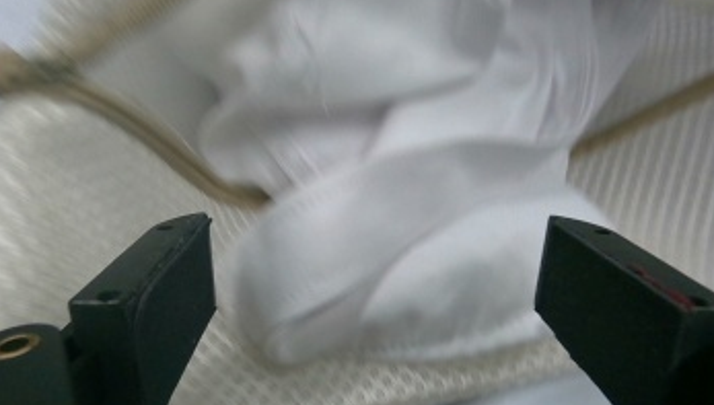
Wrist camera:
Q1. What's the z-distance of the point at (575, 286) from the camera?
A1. Around 8.5 cm.

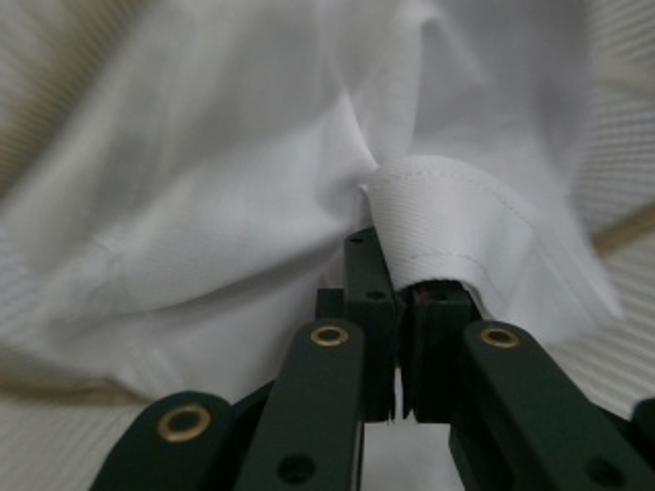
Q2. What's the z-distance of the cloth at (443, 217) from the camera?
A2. Around 9.3 cm.

